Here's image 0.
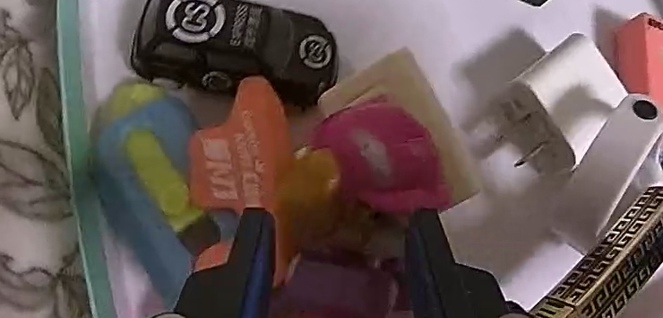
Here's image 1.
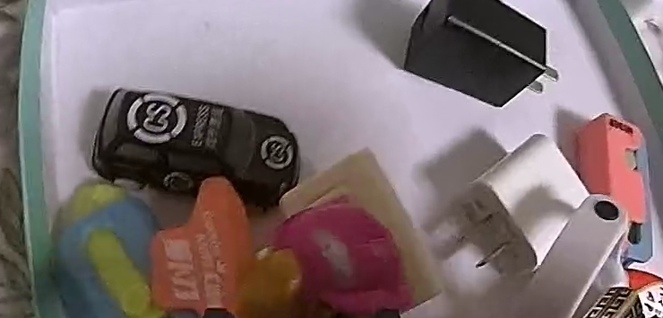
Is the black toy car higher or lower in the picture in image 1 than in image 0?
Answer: lower
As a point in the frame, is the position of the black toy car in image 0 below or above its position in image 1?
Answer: above
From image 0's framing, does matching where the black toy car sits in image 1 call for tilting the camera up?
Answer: yes
